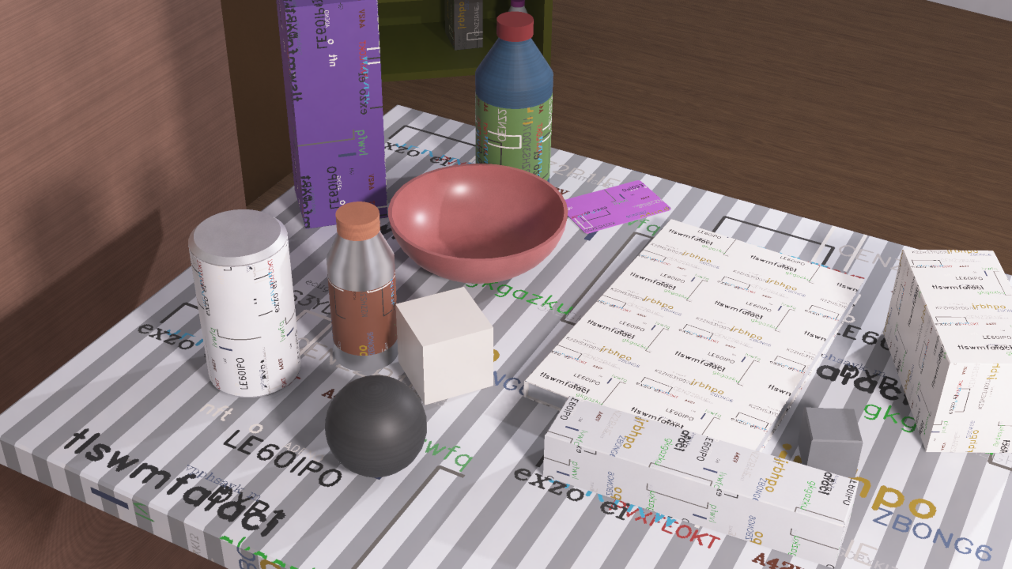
Query: For the log: distance between the block at (830, 440) and the ball at (375, 426)? I need it in centimeters. Tell me briefly.
Result: Estimated: 29.5 centimeters.
Query: is the surface at (482, 144) nearer to camera compared to the ball at (375, 426)
Reply YES or NO.
Result: NO
Query: Is the box at (954, 348) in front of the surface at (756, 274), as seen from the camera? Reply YES or NO.
Result: YES
Query: distance from camera to the surface at (560, 427)? I need it in centimeters. Tell me briefly.
Result: Approximately 86.4 centimeters.
Query: At what distance from the camera does the block at (830, 440) appear? I need it in centimeters. Tell me briefly.
Result: Depth: 86.4 centimeters.
Query: depth from camera for the surface at (470, 63)
I need it in centimeters. Tell me briefly.
Result: 284.0 centimeters from the camera.
Query: distance camera the surface at (828, 135)
I need it in centimeters. Answer in a sentence.
Result: I'd say 264.0 centimeters.
Query: Depth of the surface at (207, 343) from the viewer? I need it in centimeters. Answer in a sentence.
Result: The camera is 92.3 centimeters from the surface at (207, 343).
